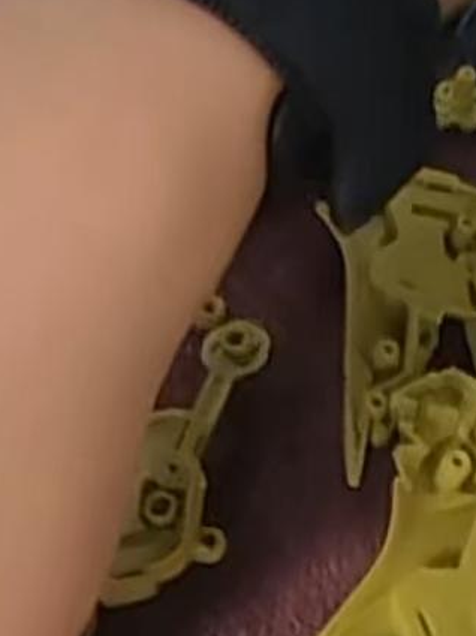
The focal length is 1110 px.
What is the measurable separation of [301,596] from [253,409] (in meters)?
0.04

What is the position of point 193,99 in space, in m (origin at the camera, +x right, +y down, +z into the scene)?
(-0.005, -0.026, 0.134)

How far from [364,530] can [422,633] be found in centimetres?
2.7

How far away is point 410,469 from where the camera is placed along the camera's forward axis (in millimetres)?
216

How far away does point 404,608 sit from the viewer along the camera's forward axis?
0.663ft

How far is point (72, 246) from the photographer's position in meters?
0.13

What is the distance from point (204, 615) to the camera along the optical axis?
0.21 m

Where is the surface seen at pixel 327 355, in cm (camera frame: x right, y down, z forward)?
(1.9, 0.8, 23.9)

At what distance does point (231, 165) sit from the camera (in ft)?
0.45

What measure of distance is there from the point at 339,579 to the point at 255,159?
10.6 cm

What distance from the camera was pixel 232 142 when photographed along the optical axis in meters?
0.14

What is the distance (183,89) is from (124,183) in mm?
14

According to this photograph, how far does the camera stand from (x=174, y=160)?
0.437ft

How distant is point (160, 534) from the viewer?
0.21 meters

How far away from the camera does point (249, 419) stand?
0.24 meters

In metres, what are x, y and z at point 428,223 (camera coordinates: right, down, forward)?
(0.044, -0.021, 0.250)
